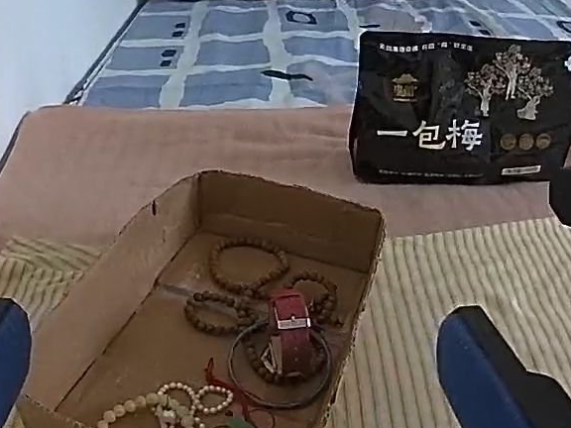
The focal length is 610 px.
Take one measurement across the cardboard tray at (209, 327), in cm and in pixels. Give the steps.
Actual size ~ 18.7 cm
Edges: (85, 273), (339, 384)
Apparent size = sqrt((339 - 85)**2 + (384 - 273)**2) = 277 px
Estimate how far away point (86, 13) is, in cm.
98.6
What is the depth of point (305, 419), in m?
0.36
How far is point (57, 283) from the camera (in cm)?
47.8
